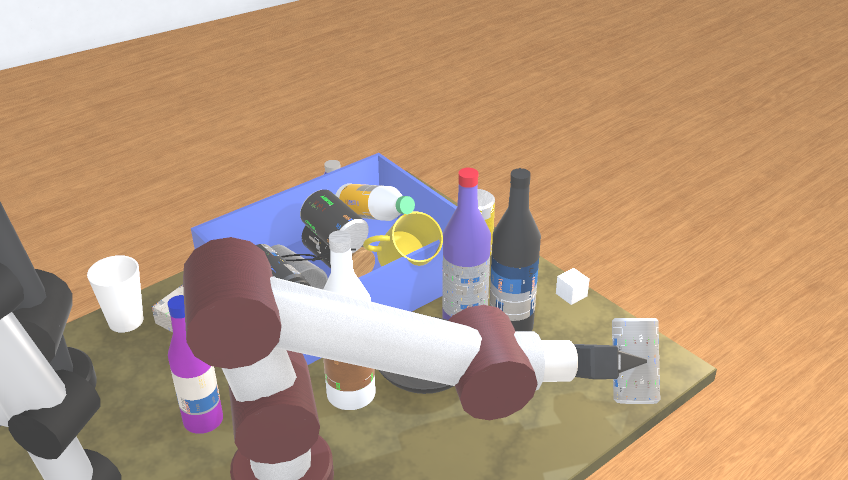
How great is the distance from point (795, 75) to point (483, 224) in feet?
9.790

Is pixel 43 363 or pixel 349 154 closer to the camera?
pixel 43 363

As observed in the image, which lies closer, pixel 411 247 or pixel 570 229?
pixel 411 247

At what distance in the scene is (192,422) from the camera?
139.7cm

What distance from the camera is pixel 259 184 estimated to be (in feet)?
10.929

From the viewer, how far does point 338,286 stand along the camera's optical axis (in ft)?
4.348

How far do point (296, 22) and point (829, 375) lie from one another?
2906 mm

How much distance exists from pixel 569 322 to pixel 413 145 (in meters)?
2.017

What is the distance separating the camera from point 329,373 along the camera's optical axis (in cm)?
141.6

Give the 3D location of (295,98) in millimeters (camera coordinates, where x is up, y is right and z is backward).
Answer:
(576, -523, -3846)

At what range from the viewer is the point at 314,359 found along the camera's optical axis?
1530 mm

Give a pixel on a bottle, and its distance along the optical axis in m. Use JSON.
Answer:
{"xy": [192, 378], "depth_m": 1.343}

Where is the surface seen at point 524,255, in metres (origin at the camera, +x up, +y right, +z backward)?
(-0.024, 0.156, -1.471)

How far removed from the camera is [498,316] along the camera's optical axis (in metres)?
1.322

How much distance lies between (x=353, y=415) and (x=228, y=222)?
44.3cm

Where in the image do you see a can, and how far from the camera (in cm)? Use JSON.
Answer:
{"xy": [641, 346], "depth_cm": 134.1}

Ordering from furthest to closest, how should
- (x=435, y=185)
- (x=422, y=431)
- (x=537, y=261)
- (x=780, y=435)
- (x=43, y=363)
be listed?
(x=435, y=185)
(x=780, y=435)
(x=537, y=261)
(x=422, y=431)
(x=43, y=363)

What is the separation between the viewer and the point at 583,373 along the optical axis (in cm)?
130.3

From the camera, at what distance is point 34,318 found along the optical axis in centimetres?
133.6
